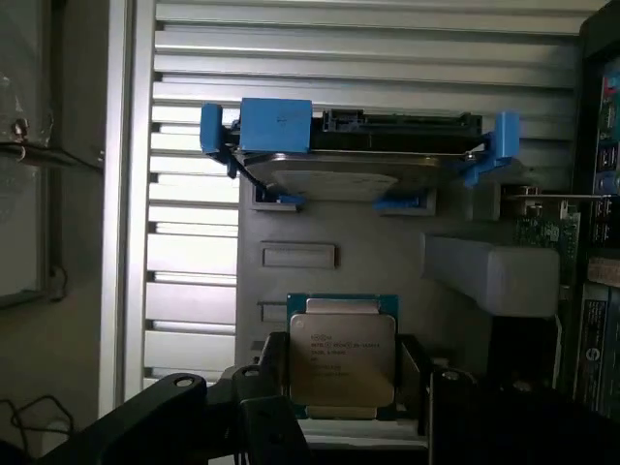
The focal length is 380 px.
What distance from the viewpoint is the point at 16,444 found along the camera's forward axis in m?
1.19

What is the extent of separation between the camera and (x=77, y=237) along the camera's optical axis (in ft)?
3.75

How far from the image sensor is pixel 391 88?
0.973ft

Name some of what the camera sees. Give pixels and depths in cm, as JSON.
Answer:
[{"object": "grey parts tray", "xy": [388, 243], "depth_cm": 29.3}, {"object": "blue bracket", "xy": [276, 126], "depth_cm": 14.0}, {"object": "cpu", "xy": [341, 350], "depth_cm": 13.9}]

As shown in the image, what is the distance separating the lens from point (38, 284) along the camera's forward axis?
3.462 ft

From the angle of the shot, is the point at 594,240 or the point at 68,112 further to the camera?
the point at 68,112

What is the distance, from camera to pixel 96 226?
113.9cm

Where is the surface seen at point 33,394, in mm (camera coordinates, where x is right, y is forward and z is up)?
(-865, 1182, -495)

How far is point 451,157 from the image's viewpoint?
146 mm

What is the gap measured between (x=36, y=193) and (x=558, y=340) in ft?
4.04

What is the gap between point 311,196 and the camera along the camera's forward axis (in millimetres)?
268

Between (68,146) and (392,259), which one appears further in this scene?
(68,146)

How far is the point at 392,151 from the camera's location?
14.5 cm

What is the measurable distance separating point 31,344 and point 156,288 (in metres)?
1.17

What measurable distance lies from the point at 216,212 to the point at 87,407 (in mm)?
1198

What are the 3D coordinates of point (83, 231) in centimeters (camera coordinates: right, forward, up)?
(-68.0, 114.1, 1.8)

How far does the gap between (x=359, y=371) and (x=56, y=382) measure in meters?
1.37

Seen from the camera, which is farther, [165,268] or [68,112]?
[68,112]
